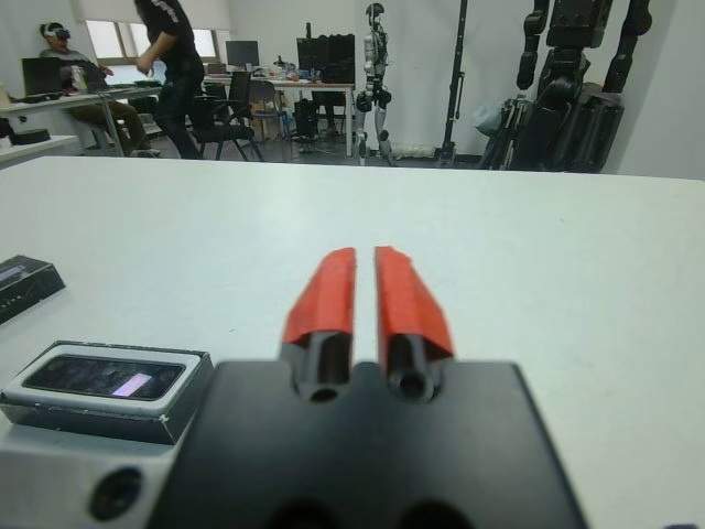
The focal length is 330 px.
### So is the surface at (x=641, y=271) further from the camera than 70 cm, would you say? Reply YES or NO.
NO

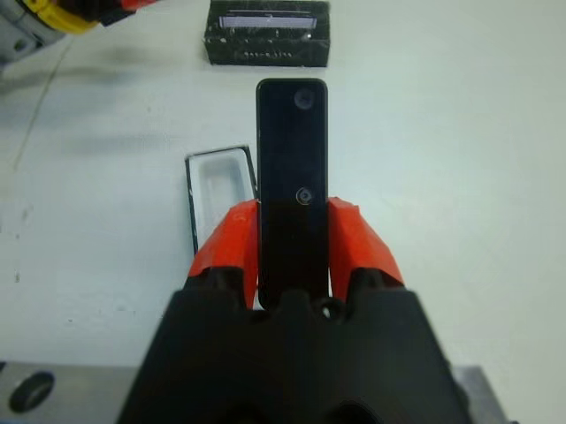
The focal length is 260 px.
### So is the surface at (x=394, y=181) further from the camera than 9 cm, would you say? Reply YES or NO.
YES

